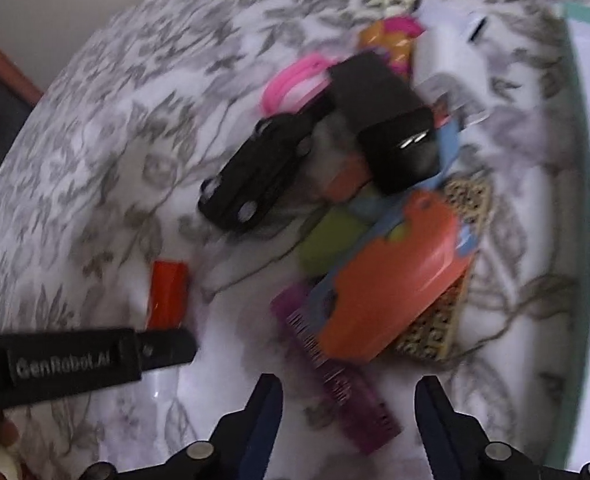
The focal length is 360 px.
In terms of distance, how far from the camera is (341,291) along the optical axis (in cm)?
13.2

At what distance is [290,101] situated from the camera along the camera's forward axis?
0.743ft

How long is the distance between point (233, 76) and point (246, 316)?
0.197m

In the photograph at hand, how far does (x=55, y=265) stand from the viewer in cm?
27.4

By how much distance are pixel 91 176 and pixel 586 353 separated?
377 millimetres

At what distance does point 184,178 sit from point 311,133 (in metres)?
0.103

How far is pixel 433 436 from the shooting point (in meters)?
0.077

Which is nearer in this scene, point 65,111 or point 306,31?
point 306,31

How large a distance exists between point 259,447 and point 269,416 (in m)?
0.015

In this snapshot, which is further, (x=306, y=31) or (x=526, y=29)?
(x=306, y=31)

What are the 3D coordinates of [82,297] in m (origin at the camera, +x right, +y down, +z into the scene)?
(-0.165, 0.037, 0.237)

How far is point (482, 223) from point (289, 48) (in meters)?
0.208

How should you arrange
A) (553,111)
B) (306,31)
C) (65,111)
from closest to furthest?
(553,111)
(306,31)
(65,111)

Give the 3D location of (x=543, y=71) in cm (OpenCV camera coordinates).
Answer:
(14.9, -11.4, 16.7)

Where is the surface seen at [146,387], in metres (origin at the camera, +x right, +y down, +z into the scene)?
(-0.089, 0.081, 0.181)

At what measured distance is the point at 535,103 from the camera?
0.160 meters

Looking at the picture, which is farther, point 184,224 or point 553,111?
point 184,224

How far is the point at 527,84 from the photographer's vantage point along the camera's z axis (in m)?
0.167

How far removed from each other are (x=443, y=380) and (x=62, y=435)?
26.4cm

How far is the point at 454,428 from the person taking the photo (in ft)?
0.231

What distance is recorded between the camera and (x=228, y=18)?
333mm

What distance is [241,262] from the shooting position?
0.617 ft

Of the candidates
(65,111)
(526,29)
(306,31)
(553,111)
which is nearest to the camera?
(553,111)
